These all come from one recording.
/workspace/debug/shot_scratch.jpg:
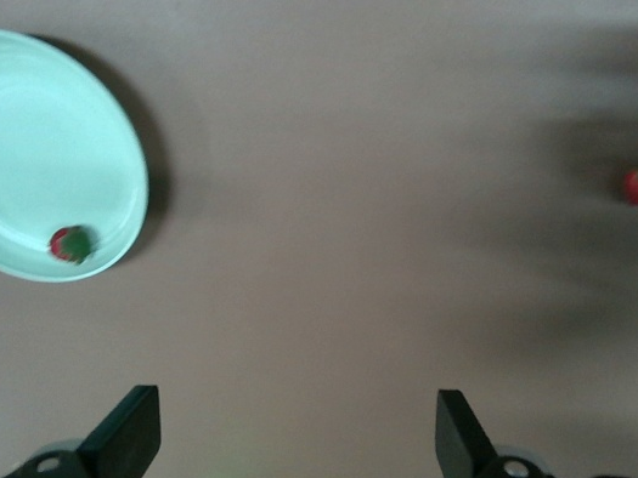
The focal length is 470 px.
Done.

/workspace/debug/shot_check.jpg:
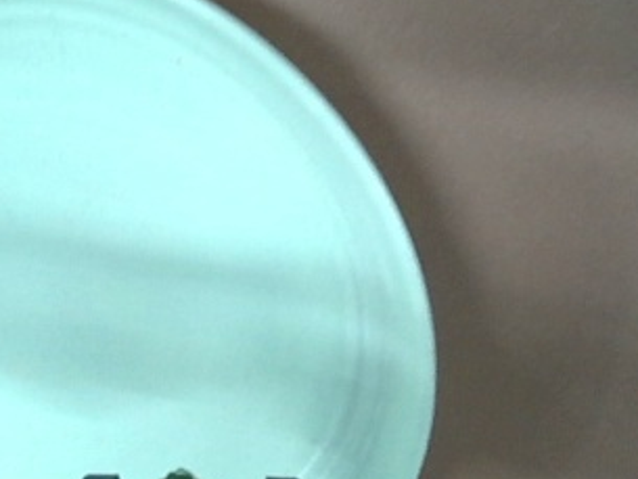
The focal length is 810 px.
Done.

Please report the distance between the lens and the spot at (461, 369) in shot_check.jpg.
0.209 m

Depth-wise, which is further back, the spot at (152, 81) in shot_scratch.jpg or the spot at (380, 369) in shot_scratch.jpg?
the spot at (380, 369) in shot_scratch.jpg

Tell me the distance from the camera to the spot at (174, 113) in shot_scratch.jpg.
0.363 m

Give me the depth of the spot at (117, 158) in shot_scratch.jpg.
0.377 m

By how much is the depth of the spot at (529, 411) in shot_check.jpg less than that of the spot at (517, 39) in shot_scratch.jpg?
0.111 m

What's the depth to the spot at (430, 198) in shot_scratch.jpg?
0.373 m

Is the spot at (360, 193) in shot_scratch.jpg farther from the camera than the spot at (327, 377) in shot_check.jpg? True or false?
true

